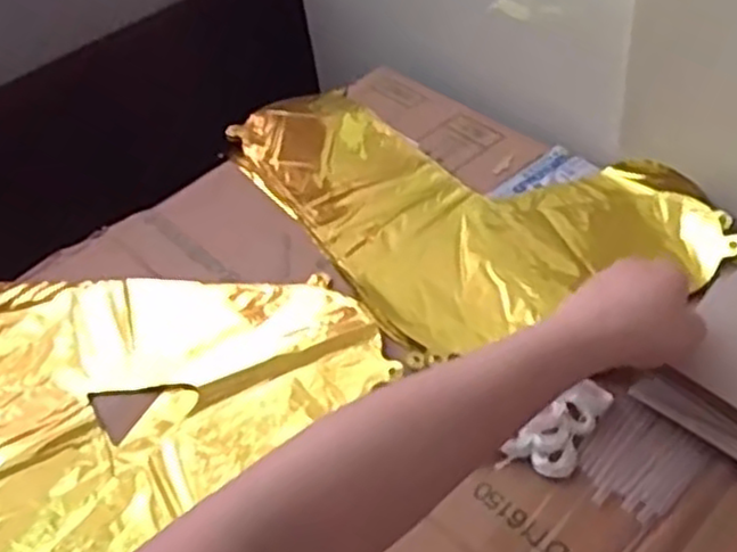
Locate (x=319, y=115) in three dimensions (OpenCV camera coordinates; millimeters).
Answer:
(-47, -153, 791)

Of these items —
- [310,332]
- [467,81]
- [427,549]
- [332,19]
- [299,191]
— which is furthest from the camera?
[467,81]

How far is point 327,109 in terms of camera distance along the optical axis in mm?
796

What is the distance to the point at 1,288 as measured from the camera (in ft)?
2.180

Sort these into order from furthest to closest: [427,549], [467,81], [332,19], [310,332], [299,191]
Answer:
[467,81], [332,19], [299,191], [310,332], [427,549]

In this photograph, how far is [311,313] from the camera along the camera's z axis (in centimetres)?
59.2

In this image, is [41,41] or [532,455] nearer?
[532,455]

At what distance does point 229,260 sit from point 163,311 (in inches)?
2.63

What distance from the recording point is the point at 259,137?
0.761 metres

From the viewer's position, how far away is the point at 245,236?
0.655 meters

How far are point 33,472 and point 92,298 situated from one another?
0.152 meters

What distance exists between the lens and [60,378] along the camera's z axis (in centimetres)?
58.6

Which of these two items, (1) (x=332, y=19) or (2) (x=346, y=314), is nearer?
(2) (x=346, y=314)

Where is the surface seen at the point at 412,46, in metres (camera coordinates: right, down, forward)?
(0.066, -0.339, 1.219)

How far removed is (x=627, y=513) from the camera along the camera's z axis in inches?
18.54

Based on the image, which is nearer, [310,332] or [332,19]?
[310,332]

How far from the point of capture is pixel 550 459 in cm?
49.4

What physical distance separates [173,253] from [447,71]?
734 mm

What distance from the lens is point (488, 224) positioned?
646mm

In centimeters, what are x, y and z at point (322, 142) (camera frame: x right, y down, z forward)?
(-4.2, -12.3, 76.4)

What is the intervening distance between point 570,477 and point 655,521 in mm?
53

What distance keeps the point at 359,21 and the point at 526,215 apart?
0.591 m

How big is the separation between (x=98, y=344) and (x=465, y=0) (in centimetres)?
83.7
